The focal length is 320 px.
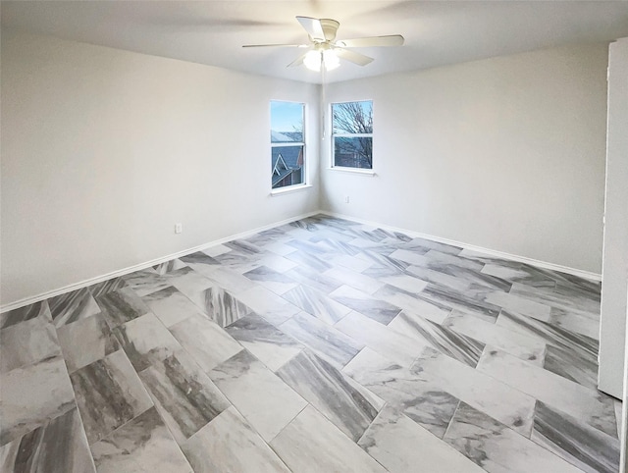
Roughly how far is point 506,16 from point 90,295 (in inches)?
170

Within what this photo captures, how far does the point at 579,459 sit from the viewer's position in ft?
4.94

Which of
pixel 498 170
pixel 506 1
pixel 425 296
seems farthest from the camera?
pixel 498 170

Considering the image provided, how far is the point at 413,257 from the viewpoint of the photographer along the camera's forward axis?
4.00m

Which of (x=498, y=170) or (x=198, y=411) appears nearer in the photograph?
(x=198, y=411)

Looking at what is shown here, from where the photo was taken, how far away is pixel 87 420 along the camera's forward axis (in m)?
1.75

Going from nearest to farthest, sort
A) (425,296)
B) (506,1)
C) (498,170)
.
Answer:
(506,1) → (425,296) → (498,170)

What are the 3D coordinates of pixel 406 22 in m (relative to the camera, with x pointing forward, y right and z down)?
(2.58, 0.74, -1.72)

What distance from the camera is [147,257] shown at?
3.81 m

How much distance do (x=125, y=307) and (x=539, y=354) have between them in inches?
130

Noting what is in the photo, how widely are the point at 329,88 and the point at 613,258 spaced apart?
4695mm

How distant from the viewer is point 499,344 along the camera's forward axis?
234cm

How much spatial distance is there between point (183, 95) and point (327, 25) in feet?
7.16

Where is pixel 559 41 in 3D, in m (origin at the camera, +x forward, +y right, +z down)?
(3.05, 2.33, -1.84)

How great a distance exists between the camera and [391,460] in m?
1.52

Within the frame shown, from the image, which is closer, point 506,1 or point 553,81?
point 506,1

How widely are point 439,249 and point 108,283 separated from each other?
3905 mm

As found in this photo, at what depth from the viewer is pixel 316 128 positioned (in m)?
5.66

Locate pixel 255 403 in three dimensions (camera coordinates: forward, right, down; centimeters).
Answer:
(185, -34, 96)

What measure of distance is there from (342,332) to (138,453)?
1479 millimetres

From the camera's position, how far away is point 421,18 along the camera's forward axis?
2.50 meters

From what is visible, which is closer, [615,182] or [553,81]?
[615,182]

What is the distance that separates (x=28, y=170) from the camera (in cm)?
285
